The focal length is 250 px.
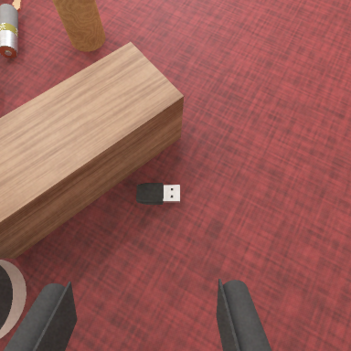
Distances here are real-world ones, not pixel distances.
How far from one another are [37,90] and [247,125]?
0.178 m

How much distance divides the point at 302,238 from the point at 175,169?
10.3 centimetres

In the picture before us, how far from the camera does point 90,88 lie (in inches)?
6.09

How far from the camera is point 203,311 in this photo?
0.163m

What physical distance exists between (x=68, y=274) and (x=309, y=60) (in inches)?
10.45

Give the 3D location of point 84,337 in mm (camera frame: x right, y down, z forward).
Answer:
(-56, 100, 157)

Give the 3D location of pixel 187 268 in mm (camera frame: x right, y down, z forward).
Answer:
(8, 62, 171)

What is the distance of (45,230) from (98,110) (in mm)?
88

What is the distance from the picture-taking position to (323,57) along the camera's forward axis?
0.234 meters

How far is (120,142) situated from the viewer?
0.480 feet

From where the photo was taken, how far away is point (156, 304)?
0.537 ft

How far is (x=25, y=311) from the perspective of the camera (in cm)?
16.1

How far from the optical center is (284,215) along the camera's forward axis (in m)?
0.184

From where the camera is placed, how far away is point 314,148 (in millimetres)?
203
